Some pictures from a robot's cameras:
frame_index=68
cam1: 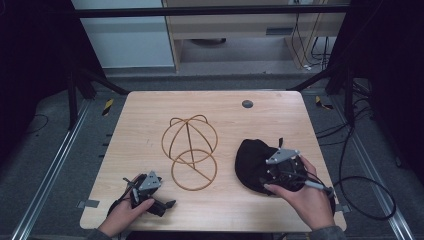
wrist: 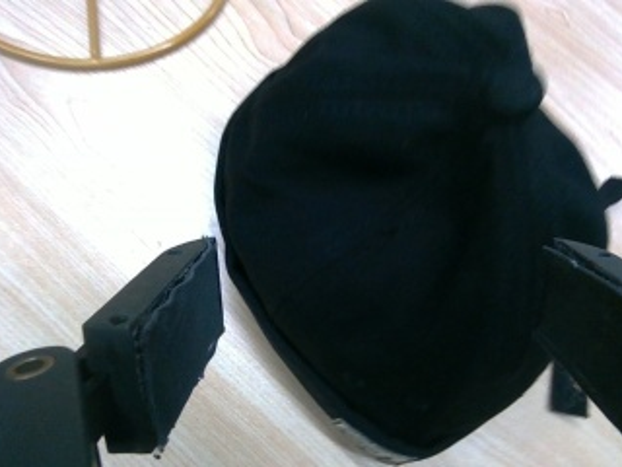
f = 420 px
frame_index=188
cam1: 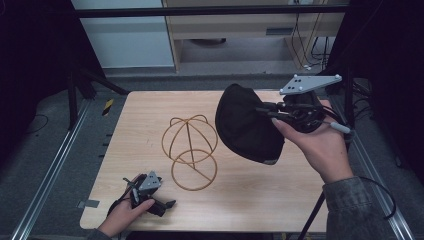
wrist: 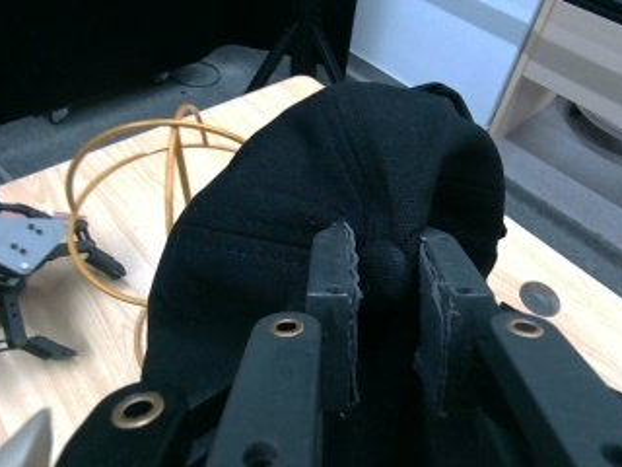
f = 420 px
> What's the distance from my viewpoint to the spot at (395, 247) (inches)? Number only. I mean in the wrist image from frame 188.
4.1
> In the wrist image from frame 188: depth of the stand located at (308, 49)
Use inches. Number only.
62.4
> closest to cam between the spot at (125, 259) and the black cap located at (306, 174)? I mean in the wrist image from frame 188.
black cap located at (306, 174)
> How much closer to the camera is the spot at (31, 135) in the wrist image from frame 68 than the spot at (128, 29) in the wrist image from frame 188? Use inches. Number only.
50.8
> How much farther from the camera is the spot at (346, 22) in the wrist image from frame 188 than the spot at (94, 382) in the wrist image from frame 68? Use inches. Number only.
58.9
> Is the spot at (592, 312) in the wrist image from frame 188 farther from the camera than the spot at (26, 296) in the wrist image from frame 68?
Yes
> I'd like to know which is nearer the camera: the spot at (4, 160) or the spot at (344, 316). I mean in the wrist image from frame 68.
spot at (344, 316)
